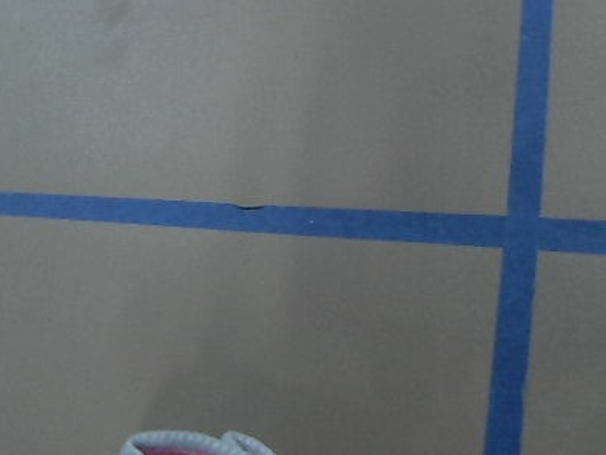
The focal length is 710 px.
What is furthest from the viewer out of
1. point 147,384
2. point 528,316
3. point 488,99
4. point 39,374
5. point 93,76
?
point 93,76

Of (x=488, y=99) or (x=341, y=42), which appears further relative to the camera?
(x=341, y=42)

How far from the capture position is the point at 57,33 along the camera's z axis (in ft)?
1.047

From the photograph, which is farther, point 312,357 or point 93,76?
point 93,76

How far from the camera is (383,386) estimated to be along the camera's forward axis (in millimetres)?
216

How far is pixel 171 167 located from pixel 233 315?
65 mm

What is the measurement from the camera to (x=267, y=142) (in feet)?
0.841

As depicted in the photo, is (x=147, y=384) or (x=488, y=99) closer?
(x=488, y=99)

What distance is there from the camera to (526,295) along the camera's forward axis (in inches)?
8.07

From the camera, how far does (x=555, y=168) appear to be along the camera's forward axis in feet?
0.691

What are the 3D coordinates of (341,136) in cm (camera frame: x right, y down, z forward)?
(1.3, -3.2, 24.5)

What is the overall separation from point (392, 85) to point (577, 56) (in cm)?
6.1

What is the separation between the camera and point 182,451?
0.208 m

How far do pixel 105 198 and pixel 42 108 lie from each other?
0.060 meters

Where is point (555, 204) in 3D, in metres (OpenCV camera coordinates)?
(0.075, -0.007, 0.208)

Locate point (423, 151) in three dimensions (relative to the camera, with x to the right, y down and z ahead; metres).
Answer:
(0.039, -0.025, 0.230)

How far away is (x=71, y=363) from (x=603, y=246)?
0.617 ft

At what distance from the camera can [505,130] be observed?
0.723 feet

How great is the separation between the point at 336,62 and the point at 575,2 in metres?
0.083

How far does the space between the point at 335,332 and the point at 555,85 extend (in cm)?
10.4

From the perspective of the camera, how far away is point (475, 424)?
202 mm

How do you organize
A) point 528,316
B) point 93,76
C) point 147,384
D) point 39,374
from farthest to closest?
point 93,76 → point 39,374 → point 147,384 → point 528,316

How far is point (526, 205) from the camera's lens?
211 mm
